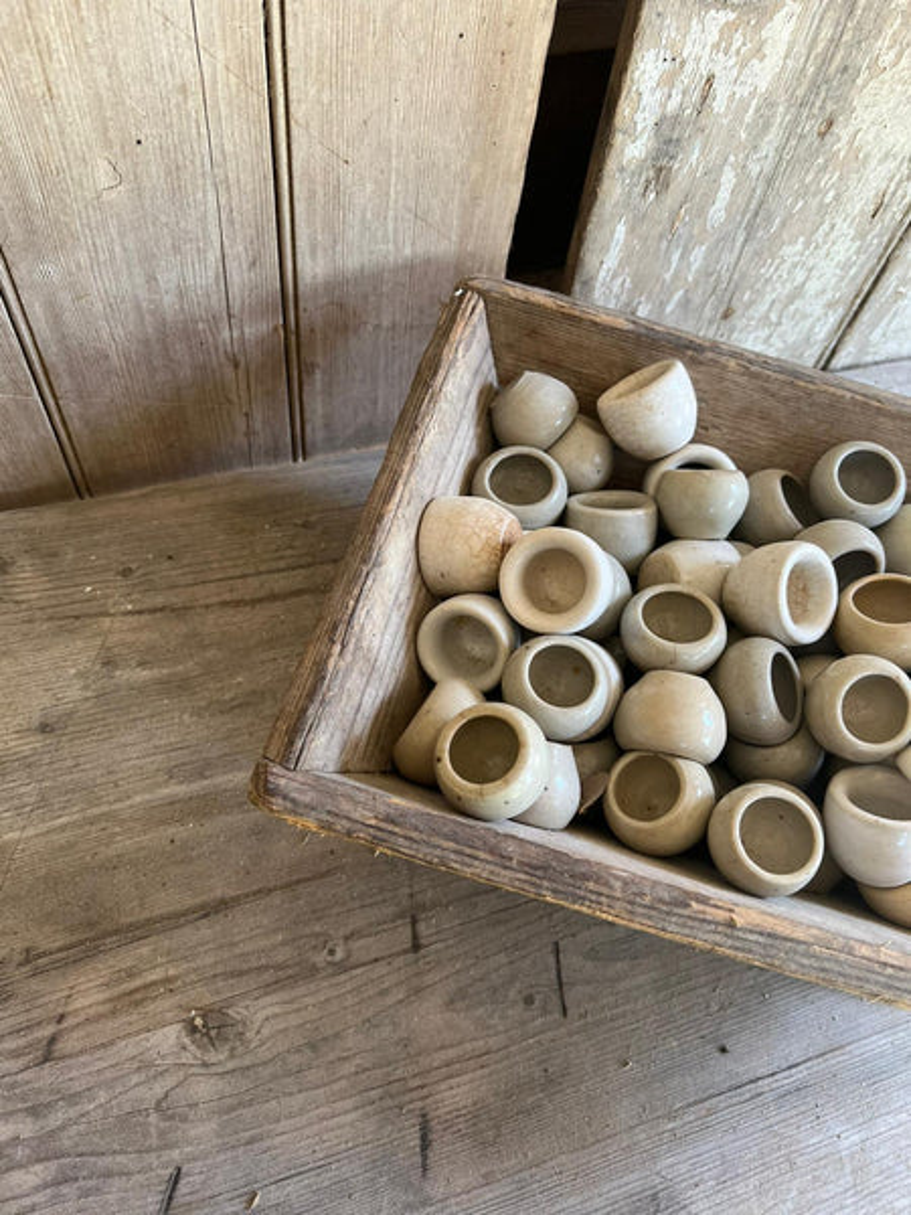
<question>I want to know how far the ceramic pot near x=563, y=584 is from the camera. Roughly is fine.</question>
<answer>55 centimeters</answer>
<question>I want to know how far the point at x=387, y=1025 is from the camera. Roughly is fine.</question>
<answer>52 centimeters</answer>
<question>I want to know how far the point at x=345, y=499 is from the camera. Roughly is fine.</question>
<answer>66 centimeters</answer>
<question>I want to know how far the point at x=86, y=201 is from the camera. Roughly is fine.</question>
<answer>51 centimeters</answer>
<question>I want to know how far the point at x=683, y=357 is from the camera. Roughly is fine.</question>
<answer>57 centimeters</answer>
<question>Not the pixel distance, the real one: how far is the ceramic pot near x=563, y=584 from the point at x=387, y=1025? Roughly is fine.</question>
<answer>19 centimeters</answer>
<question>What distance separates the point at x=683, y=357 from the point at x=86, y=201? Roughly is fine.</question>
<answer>25 centimeters</answer>
